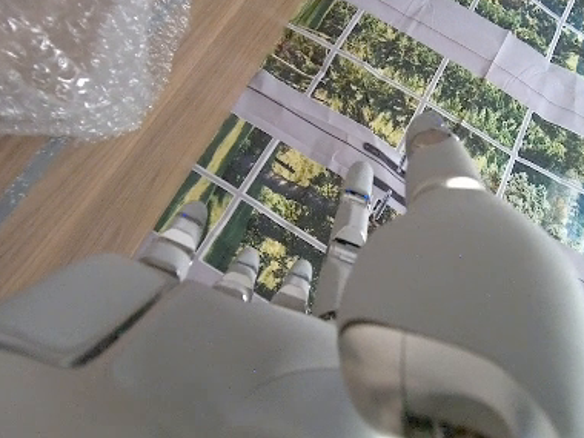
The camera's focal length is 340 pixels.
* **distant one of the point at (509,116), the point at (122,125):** point at (509,116)
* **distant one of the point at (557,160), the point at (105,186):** point at (557,160)
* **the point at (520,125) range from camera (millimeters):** 624
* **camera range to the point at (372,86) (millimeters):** 641
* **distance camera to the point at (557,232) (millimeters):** 548
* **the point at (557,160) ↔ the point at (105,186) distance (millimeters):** 739
